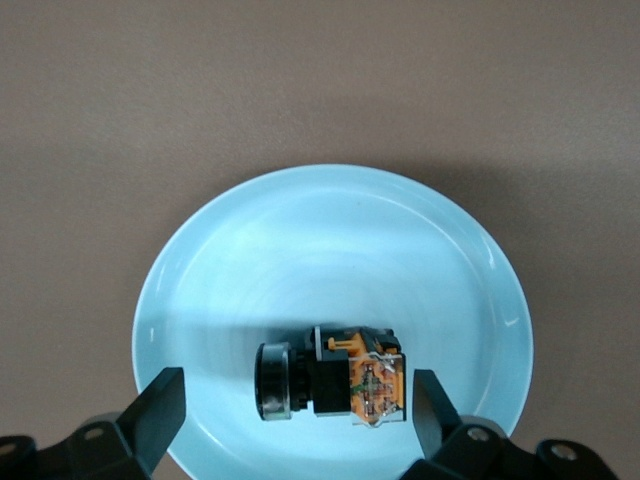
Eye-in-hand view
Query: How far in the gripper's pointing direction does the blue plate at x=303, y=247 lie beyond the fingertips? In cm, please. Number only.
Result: 2.7
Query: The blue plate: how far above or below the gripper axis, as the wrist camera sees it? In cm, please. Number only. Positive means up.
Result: +5.9
